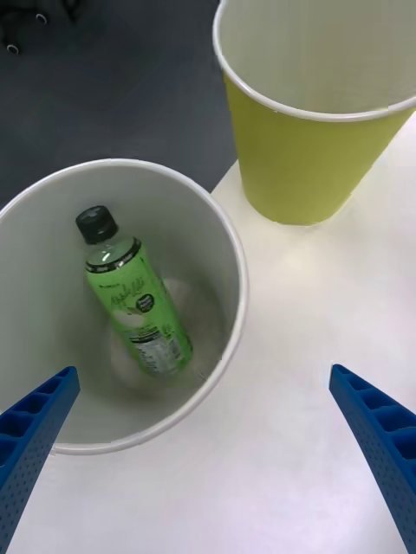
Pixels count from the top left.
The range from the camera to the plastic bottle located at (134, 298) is 314 millimeters.
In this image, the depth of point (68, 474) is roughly 405 millimeters.
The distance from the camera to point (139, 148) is 1437 millimeters.
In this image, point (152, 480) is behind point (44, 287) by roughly 77 millimeters.
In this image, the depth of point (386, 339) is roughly 421 millimeters.
